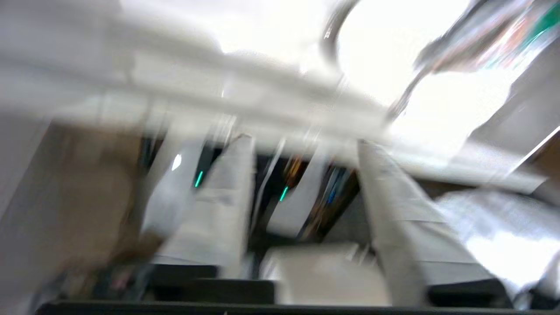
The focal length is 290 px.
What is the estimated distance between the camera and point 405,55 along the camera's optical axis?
535 mm

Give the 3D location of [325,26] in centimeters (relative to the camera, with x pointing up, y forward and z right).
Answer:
(20.8, 43.8, 7.0)

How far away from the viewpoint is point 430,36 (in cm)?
53.4

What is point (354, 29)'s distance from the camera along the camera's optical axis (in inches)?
18.28

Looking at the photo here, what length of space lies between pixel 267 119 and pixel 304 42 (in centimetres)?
18.0

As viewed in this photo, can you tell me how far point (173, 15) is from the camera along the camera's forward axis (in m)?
0.38

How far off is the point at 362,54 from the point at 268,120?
24.8cm

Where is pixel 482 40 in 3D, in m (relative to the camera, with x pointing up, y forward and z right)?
(0.215, 0.499, 0.356)

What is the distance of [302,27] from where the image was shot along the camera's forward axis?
1.400 ft

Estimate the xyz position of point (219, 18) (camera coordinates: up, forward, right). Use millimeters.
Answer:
(202, 400, -86)

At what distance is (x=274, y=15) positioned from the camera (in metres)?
0.41

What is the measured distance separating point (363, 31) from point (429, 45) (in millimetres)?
164

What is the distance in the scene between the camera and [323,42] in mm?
450

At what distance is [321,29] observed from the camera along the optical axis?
1.440 feet

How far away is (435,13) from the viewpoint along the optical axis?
0.51 meters

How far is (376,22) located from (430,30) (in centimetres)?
12.9
